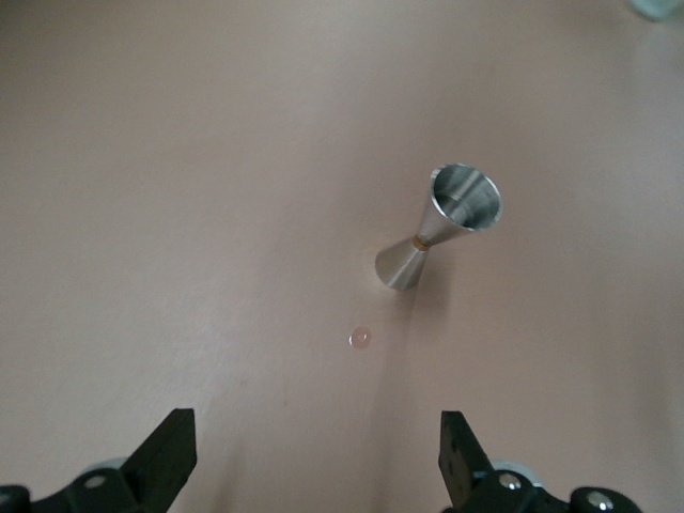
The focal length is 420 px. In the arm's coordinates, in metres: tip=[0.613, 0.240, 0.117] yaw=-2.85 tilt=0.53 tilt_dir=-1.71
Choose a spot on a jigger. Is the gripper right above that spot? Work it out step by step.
Jigger: pixel (464, 202)
Going straight down, the gripper lands at: (288, 424)
Gap right in the picture ≈ 0.105 m
Gap up in the picture ≈ 0.137 m
Picture right, in the arm's axes = (cos(yaw), sin(yaw)) = (cos(-2.85), sin(-2.85)) = (-0.958, -0.287)
Picture up, in the arm's axes = (-sin(yaw), cos(yaw)) = (0.287, -0.958)
Move = gap right × picture right + gap up × picture up = 0.105 × (-0.958, -0.287) + 0.137 × (0.287, -0.958) = (-0.061, -0.161) m
Target = tip + move = (0.613, 0.240) + (-0.061, -0.161) = (0.552, 0.079) m
Distance to move = √((-0.061)² + (-0.161)²) = 0.172 m
Lined up (within 0.02 m)? 0.172 ≥ 0.02, so no
